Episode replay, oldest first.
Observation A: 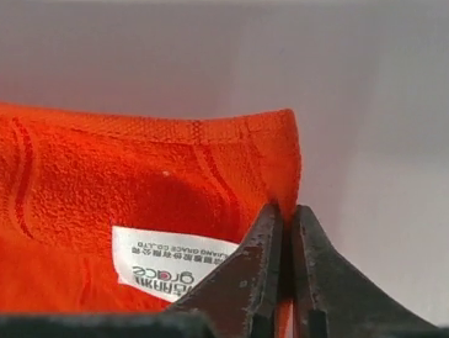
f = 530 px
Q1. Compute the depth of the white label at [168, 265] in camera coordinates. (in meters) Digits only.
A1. 0.183

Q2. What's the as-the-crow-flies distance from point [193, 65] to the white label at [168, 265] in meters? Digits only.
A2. 0.077

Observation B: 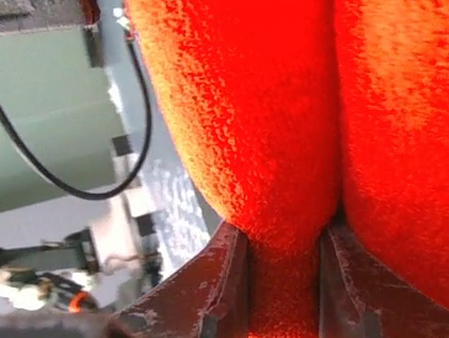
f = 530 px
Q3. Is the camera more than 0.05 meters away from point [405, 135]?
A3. Yes.

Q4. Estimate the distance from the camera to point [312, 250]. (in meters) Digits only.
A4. 0.120

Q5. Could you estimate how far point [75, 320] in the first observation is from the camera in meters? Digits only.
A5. 0.036

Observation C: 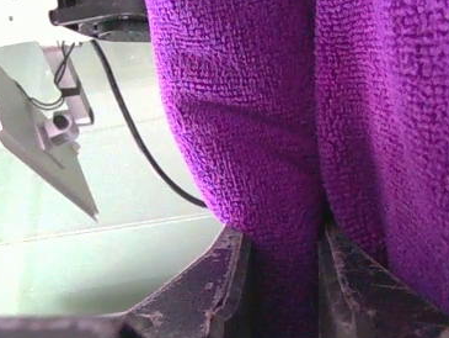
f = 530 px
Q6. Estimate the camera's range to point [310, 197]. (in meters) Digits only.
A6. 0.125

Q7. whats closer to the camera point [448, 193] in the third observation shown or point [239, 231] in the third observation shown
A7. point [448, 193] in the third observation shown

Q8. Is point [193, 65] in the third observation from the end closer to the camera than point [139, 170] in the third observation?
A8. Yes.

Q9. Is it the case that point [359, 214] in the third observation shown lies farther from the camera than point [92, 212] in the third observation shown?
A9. No.

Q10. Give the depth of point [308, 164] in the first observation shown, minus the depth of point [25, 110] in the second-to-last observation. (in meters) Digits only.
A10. -1.394

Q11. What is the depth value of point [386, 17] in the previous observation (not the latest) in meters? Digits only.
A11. 0.082

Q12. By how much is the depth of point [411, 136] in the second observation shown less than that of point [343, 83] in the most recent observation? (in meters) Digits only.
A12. 0.032

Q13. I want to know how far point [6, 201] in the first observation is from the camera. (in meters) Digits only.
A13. 0.232

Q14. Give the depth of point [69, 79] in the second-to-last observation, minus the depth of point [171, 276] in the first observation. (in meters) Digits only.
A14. 1.382

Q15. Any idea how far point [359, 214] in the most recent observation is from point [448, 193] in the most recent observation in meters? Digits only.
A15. 0.030

